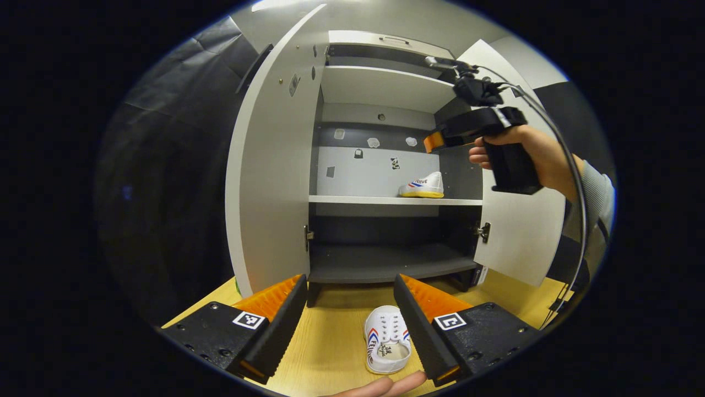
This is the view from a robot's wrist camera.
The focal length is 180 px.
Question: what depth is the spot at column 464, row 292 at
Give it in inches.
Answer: 15.1

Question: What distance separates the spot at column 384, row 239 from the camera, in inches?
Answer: 25.0

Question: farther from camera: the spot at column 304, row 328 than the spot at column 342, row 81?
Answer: No.

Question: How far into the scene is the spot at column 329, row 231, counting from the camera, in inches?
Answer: 24.4

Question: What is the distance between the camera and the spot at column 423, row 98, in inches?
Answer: 21.3

